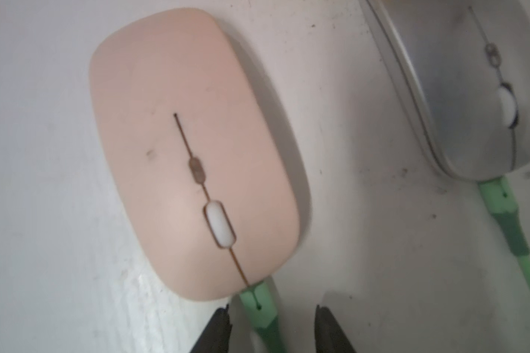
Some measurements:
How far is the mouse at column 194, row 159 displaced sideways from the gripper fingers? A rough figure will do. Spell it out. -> three centimetres left
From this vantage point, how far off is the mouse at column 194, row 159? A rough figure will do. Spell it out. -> eight centimetres
